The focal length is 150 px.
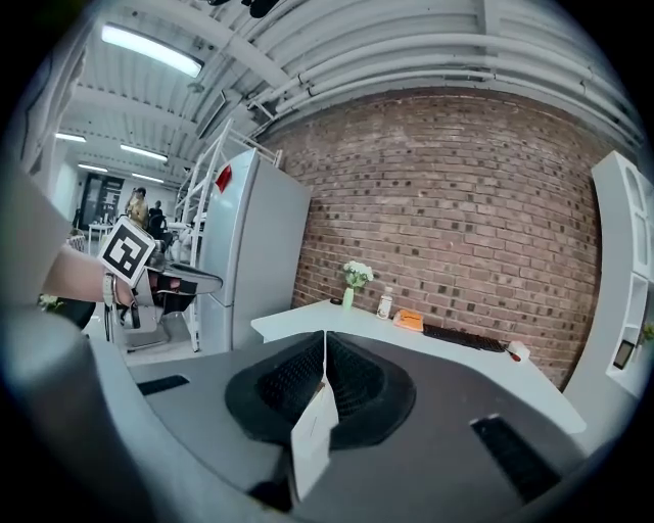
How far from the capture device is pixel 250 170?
675 mm

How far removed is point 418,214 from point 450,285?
1.418 feet

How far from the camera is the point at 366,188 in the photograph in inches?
38.04

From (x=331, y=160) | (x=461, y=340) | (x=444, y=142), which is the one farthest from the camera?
(x=331, y=160)

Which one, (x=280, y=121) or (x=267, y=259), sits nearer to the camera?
(x=267, y=259)

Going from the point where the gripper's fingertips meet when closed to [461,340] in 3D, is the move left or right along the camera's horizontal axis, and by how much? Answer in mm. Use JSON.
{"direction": "right", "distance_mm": 653}

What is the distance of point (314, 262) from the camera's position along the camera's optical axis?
3.807 ft

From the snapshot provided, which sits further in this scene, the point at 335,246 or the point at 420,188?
the point at 335,246

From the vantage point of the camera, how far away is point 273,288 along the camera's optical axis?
98.7 cm

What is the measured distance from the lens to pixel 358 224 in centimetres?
99.0

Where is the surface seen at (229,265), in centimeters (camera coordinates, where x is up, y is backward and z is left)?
(-2.7, -69.4, 48.6)

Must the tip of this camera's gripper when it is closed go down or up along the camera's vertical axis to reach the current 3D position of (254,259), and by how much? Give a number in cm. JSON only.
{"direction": "up", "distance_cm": 5.2}

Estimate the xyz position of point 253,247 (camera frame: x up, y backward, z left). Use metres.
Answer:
(0.066, -0.801, 0.403)

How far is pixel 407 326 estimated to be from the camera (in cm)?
69.9

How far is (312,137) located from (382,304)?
1556 millimetres

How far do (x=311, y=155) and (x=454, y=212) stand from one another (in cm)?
121.5

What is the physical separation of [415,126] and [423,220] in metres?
0.697

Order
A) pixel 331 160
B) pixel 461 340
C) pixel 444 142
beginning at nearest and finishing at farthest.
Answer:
1. pixel 461 340
2. pixel 444 142
3. pixel 331 160

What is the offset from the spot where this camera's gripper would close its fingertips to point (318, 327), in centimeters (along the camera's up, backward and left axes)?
(-22.9, -50.7, 3.1)

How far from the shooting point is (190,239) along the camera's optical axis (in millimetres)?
991

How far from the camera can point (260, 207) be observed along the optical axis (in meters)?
0.781

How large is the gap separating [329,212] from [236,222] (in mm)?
646

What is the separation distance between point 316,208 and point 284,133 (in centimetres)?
121.8

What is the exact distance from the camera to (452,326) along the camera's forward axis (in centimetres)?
66.4

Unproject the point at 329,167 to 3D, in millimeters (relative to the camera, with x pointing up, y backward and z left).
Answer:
(742, -1131, -16)

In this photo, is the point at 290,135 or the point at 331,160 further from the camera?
the point at 290,135

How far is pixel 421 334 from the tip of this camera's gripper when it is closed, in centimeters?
78.6
